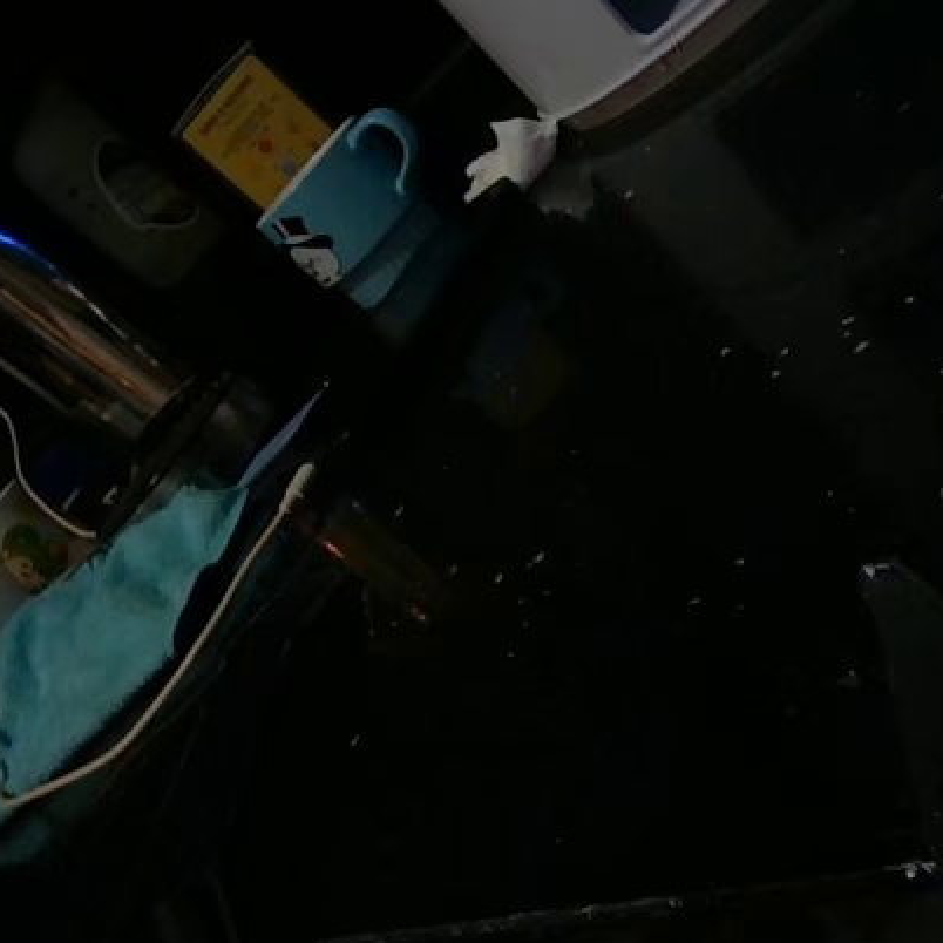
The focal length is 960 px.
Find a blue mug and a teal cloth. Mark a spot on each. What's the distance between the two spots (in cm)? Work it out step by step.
Blue mug: at (348, 198), depth ≈ 53.4 cm
Teal cloth: at (92, 639), depth ≈ 45.3 cm
Gap across the image ≈ 25.6 cm
Depth gap = 53.4 − 45.3 = 8.1 cm
Straight-line distance = √(gap across the image² + depth gap²) = √(25.6² + 8.1²) = 26.9 cm
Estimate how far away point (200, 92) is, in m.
0.59
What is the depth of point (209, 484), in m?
0.52
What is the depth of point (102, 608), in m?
0.46
